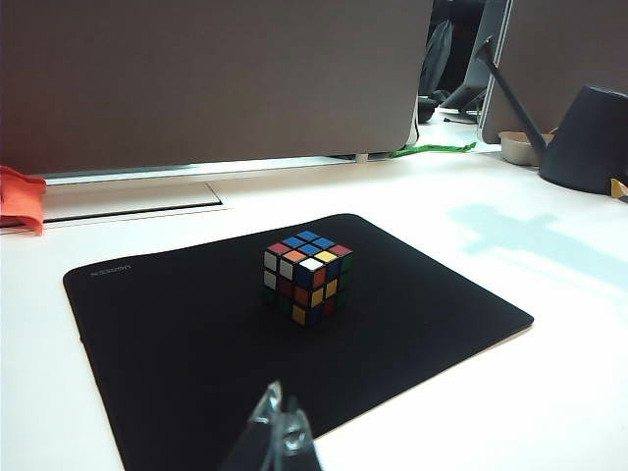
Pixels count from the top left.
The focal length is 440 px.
the cube at [306, 265] grip opening = 3 in
the cube at [306, 265] or the black kettle nearer camera = The cube
